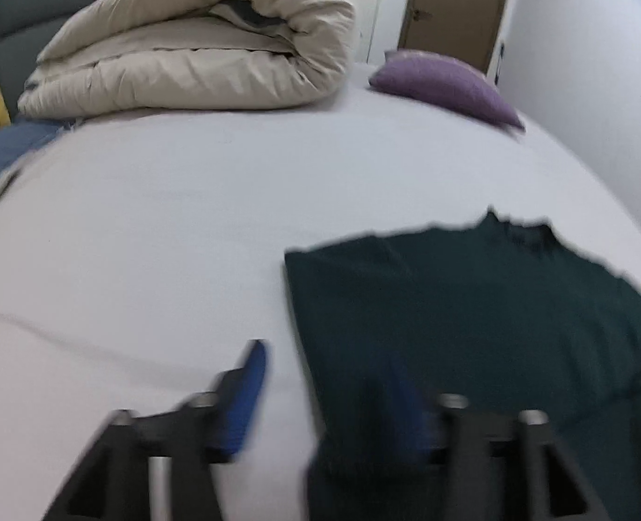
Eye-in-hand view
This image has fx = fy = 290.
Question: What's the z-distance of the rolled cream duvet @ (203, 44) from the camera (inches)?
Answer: About 14.8 inches

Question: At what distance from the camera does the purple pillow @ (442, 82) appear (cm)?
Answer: About 55.5 centimetres

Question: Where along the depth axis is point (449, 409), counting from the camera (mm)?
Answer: About 73 millimetres

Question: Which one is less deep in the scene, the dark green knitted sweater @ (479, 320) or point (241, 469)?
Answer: Point (241, 469)

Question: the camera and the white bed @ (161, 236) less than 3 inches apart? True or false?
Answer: False

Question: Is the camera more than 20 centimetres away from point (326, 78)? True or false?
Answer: True

